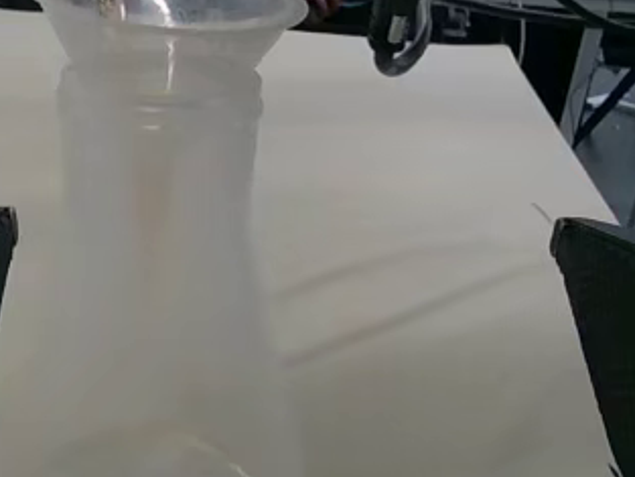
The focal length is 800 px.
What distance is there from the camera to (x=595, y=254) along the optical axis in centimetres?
9.8

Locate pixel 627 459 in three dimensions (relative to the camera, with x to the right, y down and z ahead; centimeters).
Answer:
(3.3, 2.3, 9.0)

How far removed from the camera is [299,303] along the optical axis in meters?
0.349

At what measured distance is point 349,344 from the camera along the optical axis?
32.6cm

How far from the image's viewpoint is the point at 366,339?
13.03 inches

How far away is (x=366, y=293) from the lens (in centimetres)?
36.6

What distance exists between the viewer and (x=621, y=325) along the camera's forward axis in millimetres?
90

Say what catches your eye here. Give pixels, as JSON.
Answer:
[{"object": "funnel", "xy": [163, 9]}]

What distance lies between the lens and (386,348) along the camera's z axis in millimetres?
328

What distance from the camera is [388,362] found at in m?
0.319
